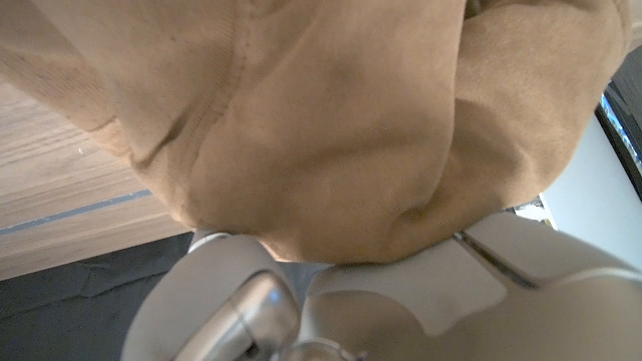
Quick check: how far is the surface at (82, 307) from the surface at (562, 189)? [centimeters] A rough figure will do.
~208 cm.
Quick check: how far is the surface at (66, 346) from the surface at (123, 301)? [centimeters] A rough figure will do.
~21 cm.
Could you estimate how far the surface at (66, 346) is from the camera? [centimeters] A rough figure will do.
~63 cm.
Could you check which is nearer to the camera, the surface at (562, 189) or the surface at (82, 307)?
The surface at (82, 307).
What's the distance to the surface at (123, 301) from the camera position? [centimeters] A rough figure will do.
~63 cm.
